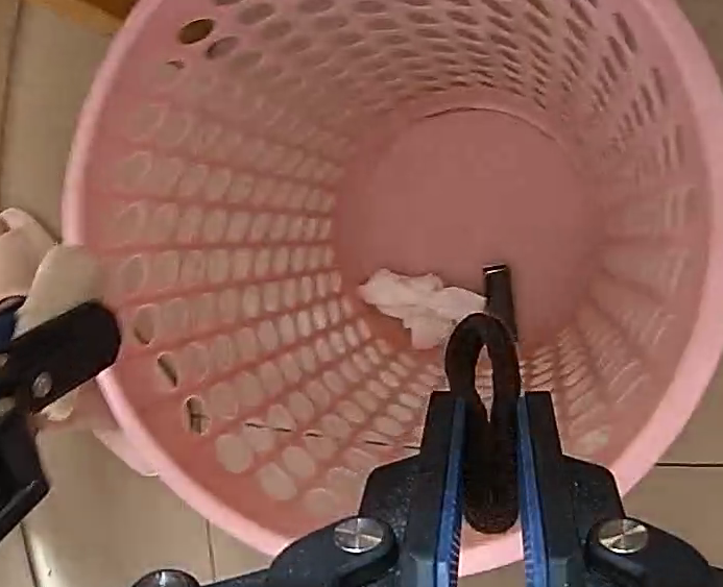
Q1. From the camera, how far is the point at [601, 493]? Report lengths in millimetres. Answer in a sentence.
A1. The point at [601, 493] appears at a camera distance of 89 millimetres.

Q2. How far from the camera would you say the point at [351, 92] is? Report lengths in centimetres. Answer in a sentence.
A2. The camera sees the point at [351, 92] at a depth of 34.4 centimetres.

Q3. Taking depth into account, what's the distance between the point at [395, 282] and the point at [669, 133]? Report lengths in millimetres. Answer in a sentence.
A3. The point at [669, 133] lies at a distance from the point at [395, 282] of about 231 millimetres.

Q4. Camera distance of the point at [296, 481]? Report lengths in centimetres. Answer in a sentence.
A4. The depth of the point at [296, 481] is 24.7 centimetres.

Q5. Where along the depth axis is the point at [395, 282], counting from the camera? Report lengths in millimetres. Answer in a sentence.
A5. Relative to the camera, the point at [395, 282] sits at a depth of 403 millimetres.

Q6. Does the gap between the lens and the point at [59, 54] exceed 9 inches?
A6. Yes

